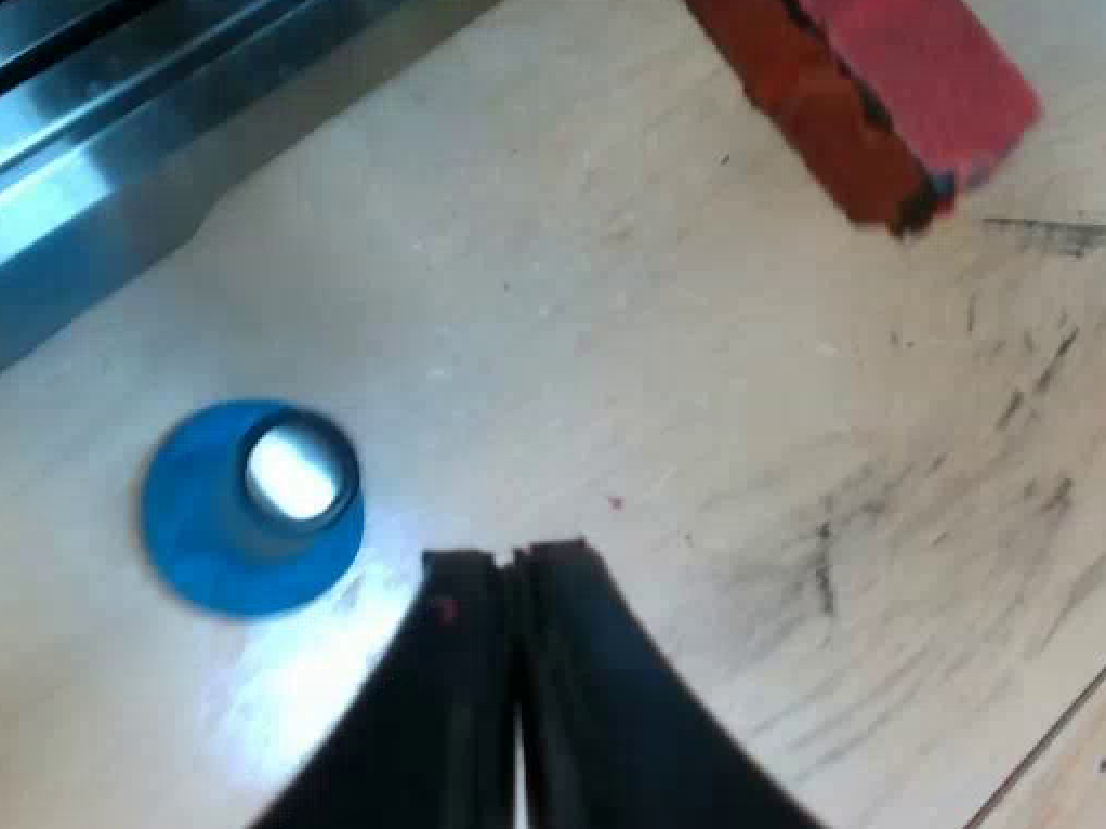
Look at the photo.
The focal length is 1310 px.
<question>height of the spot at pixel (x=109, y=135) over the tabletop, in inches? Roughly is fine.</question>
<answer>2 in.</answer>
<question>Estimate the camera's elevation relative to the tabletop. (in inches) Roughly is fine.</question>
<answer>12 in.</answer>
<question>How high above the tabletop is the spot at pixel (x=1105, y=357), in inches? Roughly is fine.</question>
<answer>0 in.</answer>
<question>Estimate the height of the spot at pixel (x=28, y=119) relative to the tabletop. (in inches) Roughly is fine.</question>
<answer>2 in.</answer>
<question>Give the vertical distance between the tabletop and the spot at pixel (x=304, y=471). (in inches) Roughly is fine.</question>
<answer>3 in.</answer>
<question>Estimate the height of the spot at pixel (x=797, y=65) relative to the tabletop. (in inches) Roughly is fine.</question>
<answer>7 in.</answer>
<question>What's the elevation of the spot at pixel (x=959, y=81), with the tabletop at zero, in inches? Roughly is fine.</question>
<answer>8 in.</answer>
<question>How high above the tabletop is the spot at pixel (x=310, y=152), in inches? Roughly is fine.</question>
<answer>0 in.</answer>
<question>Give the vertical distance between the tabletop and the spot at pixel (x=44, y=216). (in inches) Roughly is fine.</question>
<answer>2 in.</answer>
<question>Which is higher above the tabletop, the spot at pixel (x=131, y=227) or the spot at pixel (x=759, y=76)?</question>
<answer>The spot at pixel (x=759, y=76).</answer>
